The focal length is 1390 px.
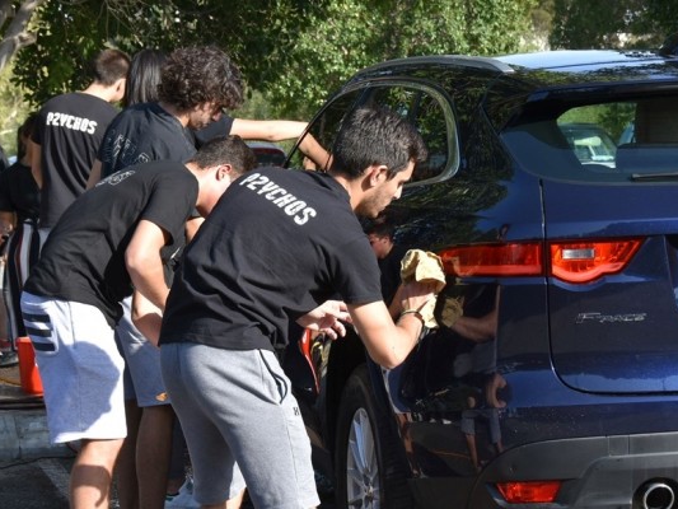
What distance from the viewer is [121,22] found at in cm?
975

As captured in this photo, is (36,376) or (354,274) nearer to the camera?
(354,274)

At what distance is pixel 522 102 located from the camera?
417 cm

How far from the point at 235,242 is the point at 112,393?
1105 mm

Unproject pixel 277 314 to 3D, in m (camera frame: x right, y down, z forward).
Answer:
(-0.16, 0.16, 3.64)

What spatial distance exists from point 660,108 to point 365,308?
130cm

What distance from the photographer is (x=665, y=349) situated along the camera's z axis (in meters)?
3.76

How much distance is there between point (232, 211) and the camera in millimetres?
3610

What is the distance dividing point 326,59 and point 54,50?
13611 millimetres

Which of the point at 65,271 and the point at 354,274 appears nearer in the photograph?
the point at 354,274

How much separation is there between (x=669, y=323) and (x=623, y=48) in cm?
174

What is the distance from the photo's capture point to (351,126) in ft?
12.3

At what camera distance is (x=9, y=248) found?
8426mm

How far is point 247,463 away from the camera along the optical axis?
3616 mm

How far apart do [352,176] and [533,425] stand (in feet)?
2.71

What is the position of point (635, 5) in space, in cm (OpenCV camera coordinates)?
(814, -683, 3808)

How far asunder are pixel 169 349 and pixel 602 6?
36.1 meters

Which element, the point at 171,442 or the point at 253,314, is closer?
the point at 253,314

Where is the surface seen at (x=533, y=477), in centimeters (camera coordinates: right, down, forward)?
(52, 60, 373)

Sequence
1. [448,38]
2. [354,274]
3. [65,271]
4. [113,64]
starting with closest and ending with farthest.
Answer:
[354,274] < [65,271] < [113,64] < [448,38]

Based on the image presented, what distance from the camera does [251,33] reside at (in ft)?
33.9

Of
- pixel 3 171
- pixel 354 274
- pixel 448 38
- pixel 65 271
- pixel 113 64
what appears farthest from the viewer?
pixel 448 38

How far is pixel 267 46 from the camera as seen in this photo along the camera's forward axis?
34.2 ft
